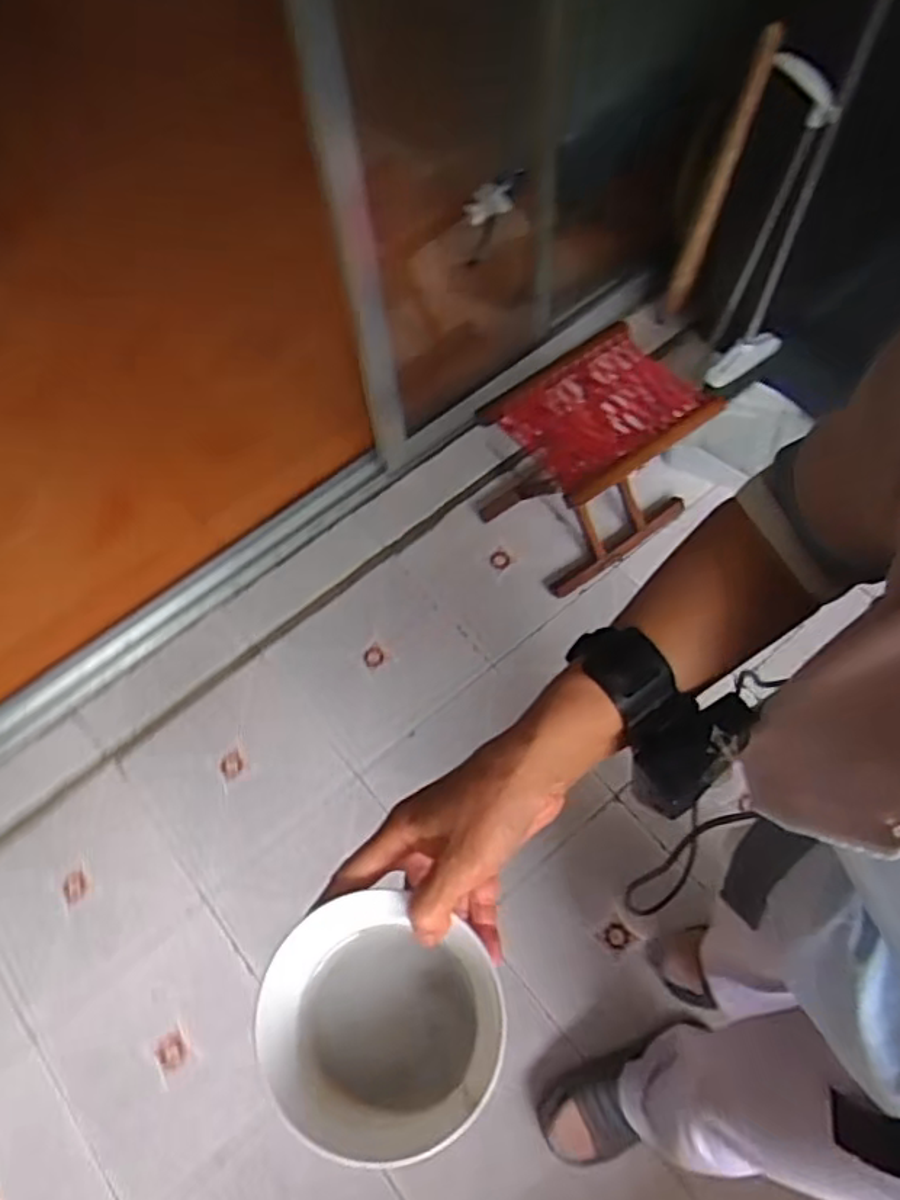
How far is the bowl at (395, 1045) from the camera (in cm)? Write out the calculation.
Edge pixels: (379, 888), (379, 1169)
Actual size: about 13.7 cm
Size in the image = 1169 - 888 = 281 px
Focal length: about 830 px
Distance from the camera = focal length * actual size / size in the image = 830 * 13.7 / 281 = 40.5 cm
